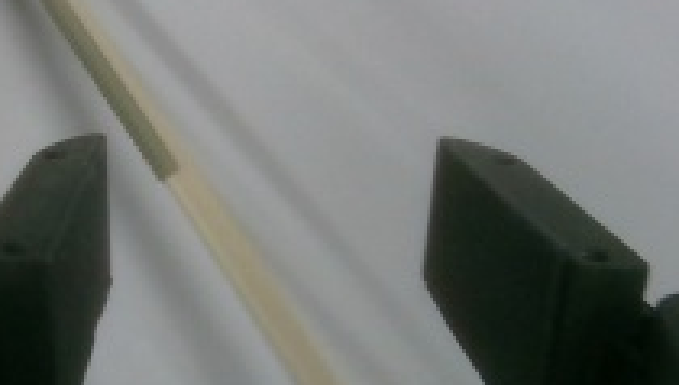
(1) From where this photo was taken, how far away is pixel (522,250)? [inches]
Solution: around 3.3 inches
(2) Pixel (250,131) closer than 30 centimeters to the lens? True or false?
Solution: true
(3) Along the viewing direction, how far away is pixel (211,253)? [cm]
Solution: around 21.3 centimeters
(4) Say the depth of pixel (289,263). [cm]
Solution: around 21.6 centimeters
